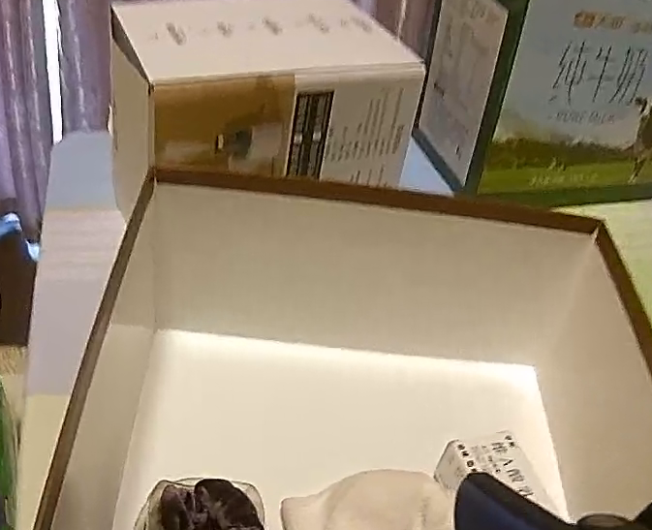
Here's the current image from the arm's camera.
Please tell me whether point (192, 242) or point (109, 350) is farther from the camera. point (192, 242)
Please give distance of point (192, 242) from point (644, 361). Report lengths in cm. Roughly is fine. 24 centimeters
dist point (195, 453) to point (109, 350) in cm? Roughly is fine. 10 centimeters
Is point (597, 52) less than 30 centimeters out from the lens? no
